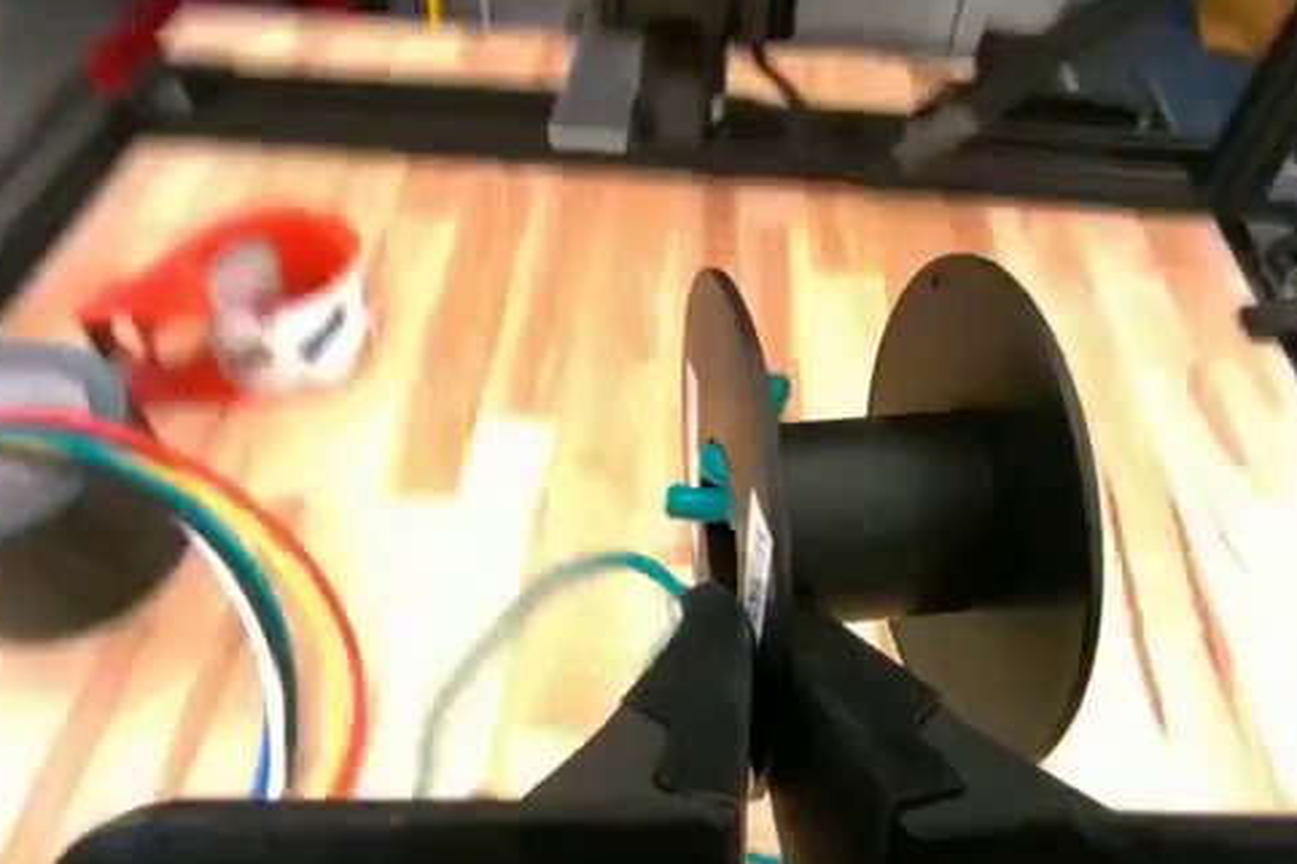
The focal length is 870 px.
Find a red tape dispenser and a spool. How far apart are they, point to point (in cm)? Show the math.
Red tape dispenser: pixel (238, 324), depth: about 40.9 cm
Spool: pixel (927, 501), depth: about 10.9 cm
Difference in the image plane: about 24.4 cm
Depth difference = 40.9 - 10.9 = 30.0 cm
Total distance = sqrt(difference in the image plane^2 + depth difference^2) = sqrt(24.4^2 + 30.0^2) = 38.7 cm
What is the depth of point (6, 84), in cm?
211.4
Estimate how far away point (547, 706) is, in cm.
35.3
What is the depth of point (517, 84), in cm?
61.2
